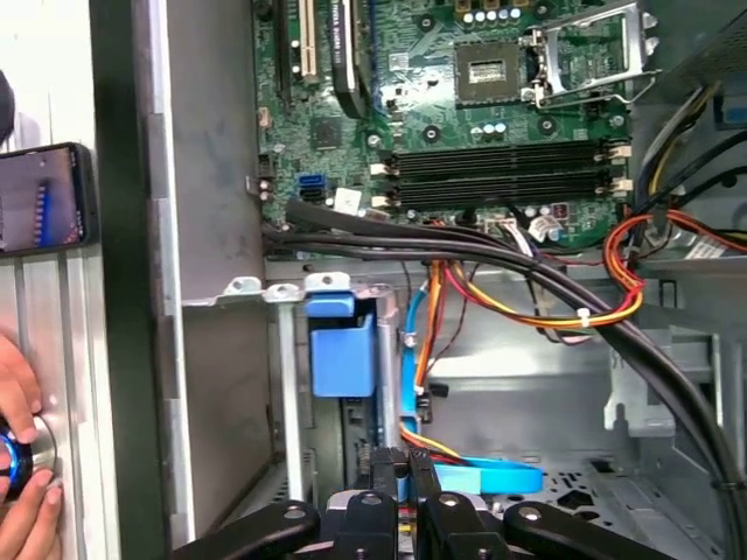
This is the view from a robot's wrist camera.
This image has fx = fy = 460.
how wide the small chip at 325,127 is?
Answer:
2.1 centimeters
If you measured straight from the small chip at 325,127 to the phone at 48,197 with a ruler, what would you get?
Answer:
22.5 centimeters
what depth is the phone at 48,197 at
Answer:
35.3 centimeters
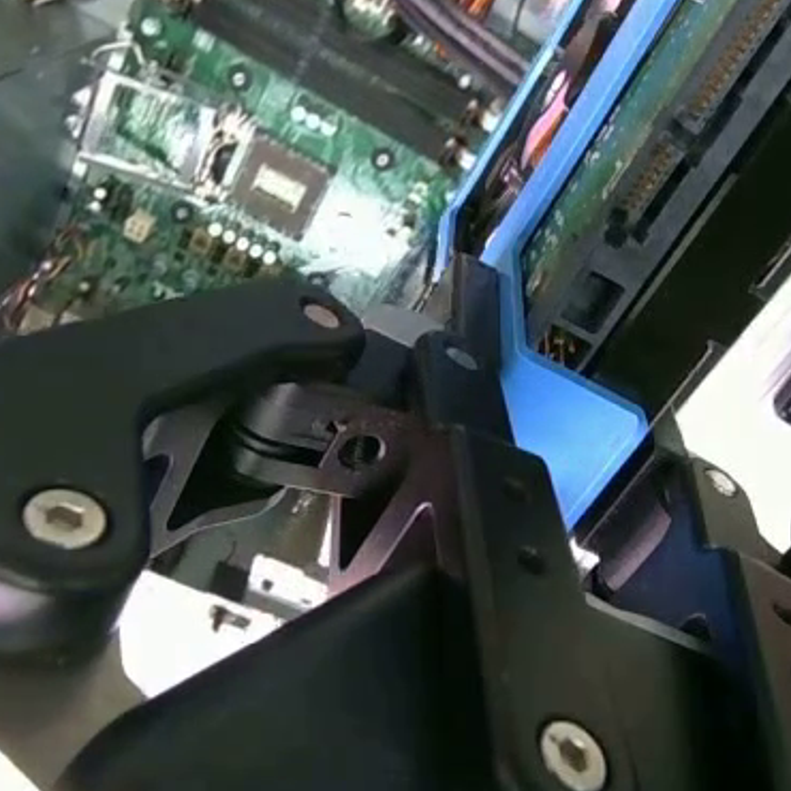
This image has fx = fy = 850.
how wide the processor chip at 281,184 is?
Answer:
3.8 centimeters
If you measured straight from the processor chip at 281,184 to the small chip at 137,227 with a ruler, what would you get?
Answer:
7.4 centimeters
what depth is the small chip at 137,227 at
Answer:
41.6 centimeters
